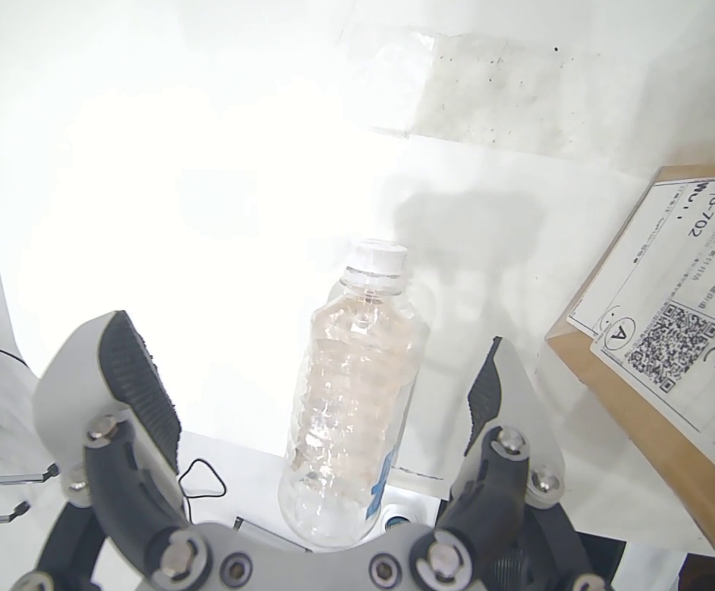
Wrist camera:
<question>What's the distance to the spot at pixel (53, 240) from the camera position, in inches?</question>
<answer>About 9 inches.</answer>
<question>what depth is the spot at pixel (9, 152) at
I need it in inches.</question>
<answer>About 9 inches.</answer>
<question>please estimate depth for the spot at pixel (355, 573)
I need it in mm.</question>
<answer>About 56 millimetres.</answer>
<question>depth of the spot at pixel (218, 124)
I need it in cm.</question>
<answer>About 20 centimetres.</answer>
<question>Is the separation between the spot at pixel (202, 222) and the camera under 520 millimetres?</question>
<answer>Yes.</answer>
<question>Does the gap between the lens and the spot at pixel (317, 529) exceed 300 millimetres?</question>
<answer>No.</answer>
